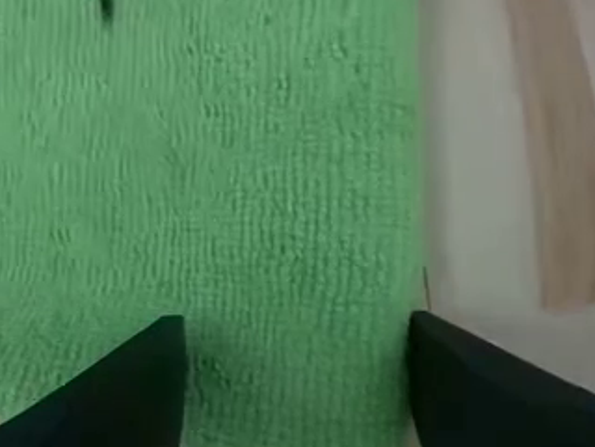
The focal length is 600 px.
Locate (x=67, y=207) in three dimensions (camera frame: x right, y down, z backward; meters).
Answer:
(-0.048, -0.003, -0.122)

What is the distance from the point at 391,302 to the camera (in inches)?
4.30

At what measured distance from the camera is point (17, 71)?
0.129 meters

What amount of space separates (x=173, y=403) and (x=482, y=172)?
0.067 m

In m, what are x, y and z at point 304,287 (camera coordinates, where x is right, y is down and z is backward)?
(0.001, 0.012, -0.112)

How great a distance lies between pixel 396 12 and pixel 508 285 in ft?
0.178

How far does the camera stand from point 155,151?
0.120m

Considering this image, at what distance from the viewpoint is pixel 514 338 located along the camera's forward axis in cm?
10.7

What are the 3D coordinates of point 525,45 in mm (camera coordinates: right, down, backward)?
(41, -32, -114)

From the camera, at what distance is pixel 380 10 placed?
0.117m

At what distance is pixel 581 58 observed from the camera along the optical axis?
11.2 centimetres

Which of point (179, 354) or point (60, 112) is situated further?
point (60, 112)

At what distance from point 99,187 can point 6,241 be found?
25 millimetres

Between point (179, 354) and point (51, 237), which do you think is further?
point (51, 237)

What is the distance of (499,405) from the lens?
7.5 centimetres

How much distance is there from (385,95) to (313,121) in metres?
0.014

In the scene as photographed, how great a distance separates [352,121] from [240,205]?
0.086ft

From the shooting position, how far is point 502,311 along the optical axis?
0.356 ft

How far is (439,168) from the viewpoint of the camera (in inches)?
4.49

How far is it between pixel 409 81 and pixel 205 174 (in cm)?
4.2
